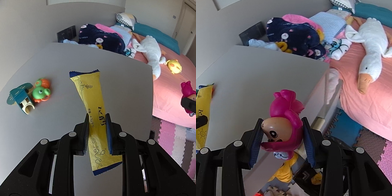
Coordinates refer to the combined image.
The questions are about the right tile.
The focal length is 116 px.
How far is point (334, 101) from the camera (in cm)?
64.3
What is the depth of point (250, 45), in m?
0.589
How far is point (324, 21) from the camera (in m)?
0.719
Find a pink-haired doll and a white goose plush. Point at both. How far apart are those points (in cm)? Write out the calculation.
Pink-haired doll: pixel (282, 120), depth ~ 9.7 cm
White goose plush: pixel (371, 44), depth ~ 55.8 cm
Difference in the image plane ~ 68.9 cm
Depth difference = 55.8 - 9.7 = 46.1 cm
Distance = sqrt(difference in the image plane**2 + depth difference**2) = sqrt(68.9**2 + 46.1**2) = 82.9 cm
